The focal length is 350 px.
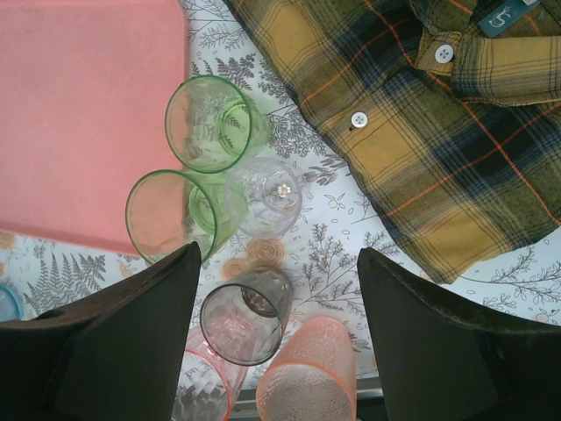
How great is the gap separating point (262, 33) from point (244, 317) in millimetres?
263

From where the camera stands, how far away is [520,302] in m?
0.293

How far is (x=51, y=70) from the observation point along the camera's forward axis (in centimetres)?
38.1

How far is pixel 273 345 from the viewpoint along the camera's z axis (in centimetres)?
29.1

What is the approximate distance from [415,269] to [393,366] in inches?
8.89

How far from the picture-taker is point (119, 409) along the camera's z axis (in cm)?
8.0

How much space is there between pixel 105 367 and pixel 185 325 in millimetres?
57

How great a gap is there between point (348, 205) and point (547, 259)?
6.61 inches

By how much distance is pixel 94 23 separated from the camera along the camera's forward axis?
355 mm

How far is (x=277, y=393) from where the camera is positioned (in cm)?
26.3

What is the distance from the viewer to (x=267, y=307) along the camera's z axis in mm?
357

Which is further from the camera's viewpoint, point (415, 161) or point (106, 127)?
point (106, 127)

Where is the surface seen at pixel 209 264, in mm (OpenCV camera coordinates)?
(-79, 60, 371)

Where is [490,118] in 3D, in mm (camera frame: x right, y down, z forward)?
(150, -65, 246)

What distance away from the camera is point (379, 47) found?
0.833 ft

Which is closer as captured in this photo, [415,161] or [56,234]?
[415,161]

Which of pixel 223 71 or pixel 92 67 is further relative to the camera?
pixel 92 67

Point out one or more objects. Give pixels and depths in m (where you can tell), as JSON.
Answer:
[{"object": "salmon frosted glass", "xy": [307, 378]}, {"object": "small grey glass", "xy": [246, 327]}, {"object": "pink-rimmed glass", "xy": [206, 389]}, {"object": "small clear glass", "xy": [264, 197]}, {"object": "plaid shirt", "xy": [421, 115], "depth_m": 0.258}]
